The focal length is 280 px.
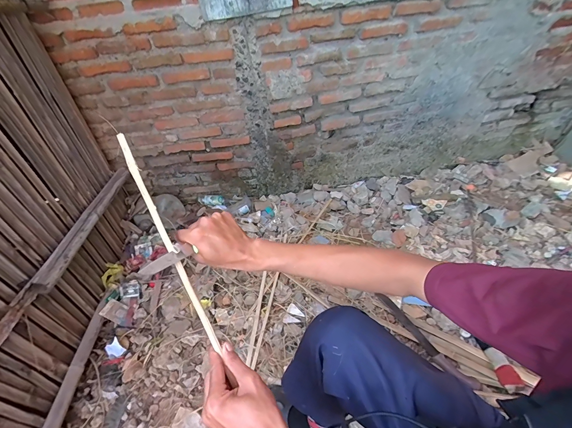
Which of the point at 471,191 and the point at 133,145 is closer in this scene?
the point at 133,145

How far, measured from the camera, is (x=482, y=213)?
1.546 meters

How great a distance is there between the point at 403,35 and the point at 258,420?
1654mm

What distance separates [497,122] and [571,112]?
52.1 centimetres

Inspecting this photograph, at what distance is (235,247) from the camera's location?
0.464 metres

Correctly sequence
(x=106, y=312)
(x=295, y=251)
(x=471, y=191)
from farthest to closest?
(x=471, y=191) → (x=106, y=312) → (x=295, y=251)

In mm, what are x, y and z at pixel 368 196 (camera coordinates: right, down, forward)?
(502, -104, 1712)

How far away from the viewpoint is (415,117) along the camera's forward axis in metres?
1.656

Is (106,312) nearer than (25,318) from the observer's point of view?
No

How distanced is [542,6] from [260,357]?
2.231 m

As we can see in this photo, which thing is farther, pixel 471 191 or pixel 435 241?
pixel 471 191

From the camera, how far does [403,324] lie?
3.511 feet

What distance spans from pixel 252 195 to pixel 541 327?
1.548m

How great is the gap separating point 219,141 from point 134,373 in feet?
3.623

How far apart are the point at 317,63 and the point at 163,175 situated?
1.037 meters

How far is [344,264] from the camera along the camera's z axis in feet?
1.508

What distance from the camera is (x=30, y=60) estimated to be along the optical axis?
3.482ft

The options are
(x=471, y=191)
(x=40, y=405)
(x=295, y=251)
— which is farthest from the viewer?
(x=471, y=191)

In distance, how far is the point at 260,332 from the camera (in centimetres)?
108.8

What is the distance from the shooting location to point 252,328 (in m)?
1.110

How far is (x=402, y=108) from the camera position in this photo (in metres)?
1.599

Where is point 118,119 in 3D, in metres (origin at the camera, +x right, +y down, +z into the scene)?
(-0.849, -0.479, 1.438)

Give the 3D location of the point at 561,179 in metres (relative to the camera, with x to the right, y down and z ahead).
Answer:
(1.747, -0.217, 1.797)
